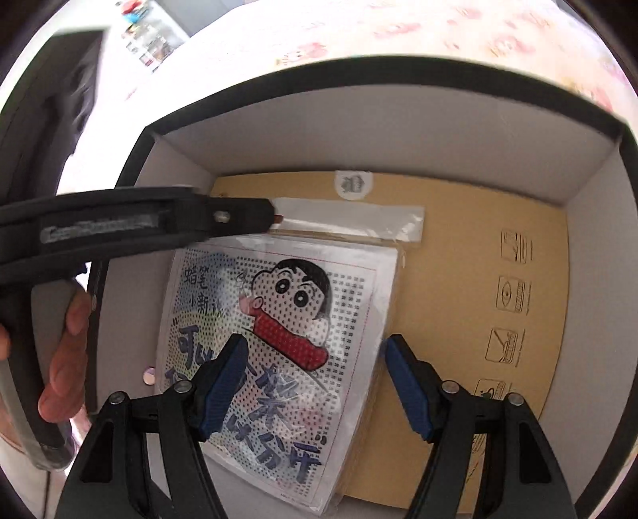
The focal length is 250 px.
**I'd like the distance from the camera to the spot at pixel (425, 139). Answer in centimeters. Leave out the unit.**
9.6

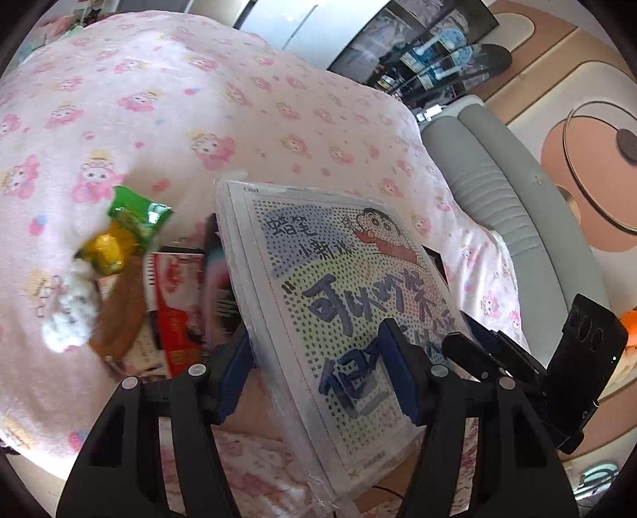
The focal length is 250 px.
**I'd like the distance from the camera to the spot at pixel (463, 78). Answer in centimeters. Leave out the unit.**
142.3

